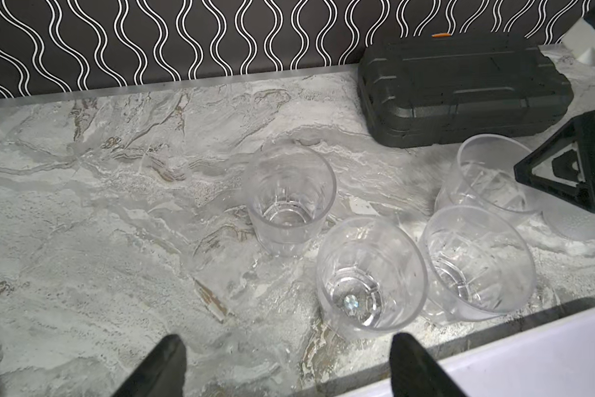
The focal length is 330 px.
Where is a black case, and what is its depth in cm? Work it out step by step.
Position in the image: (440, 90)
Edges: (359, 97), (564, 77)
Apparent size = √((564 - 359)² + (97 - 77)²) = 206 px
Actual size ≈ 25.3 cm
Depth = focal length · actual size / apparent size = 330 · 25.3 / 206 = 40.5 cm
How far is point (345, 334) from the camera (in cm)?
30.4
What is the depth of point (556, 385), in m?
0.283
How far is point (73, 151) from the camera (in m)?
0.415
